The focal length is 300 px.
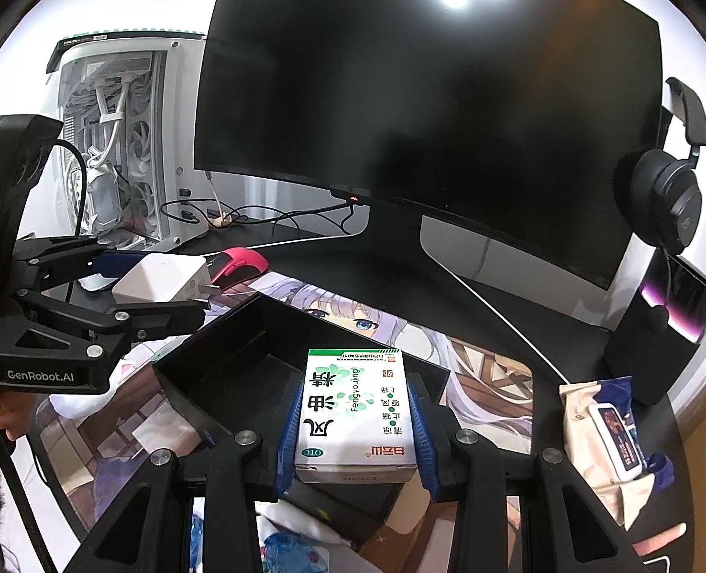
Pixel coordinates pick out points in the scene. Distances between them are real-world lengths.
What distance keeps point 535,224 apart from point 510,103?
0.400ft

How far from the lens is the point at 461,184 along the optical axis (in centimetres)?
26.5

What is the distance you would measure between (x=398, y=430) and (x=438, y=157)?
0.847ft

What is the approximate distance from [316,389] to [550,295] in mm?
498

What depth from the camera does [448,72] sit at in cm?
21.9

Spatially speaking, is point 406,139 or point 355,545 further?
point 406,139

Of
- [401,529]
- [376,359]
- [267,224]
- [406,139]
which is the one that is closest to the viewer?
[376,359]

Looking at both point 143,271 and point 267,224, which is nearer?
point 143,271

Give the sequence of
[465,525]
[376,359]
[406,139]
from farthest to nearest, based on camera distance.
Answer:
[406,139] > [376,359] > [465,525]

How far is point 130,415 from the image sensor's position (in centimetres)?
19.0

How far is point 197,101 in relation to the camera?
0.36 metres

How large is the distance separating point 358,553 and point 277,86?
466 mm

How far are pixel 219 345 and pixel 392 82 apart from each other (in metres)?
0.30

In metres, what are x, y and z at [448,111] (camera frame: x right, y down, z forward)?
(0.091, -0.172, 0.238)

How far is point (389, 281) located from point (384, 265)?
0.05 m

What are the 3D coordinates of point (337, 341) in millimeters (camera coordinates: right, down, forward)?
(-12, 43, 226)

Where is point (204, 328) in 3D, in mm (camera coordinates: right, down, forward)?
(-113, 30, 202)

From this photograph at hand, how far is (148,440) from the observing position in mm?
154

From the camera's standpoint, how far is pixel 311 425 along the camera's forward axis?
0.09m

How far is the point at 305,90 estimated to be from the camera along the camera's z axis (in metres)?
0.29

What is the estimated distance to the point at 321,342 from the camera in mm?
236

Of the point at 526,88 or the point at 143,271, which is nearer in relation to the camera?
the point at 143,271

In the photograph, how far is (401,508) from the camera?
16.1 cm
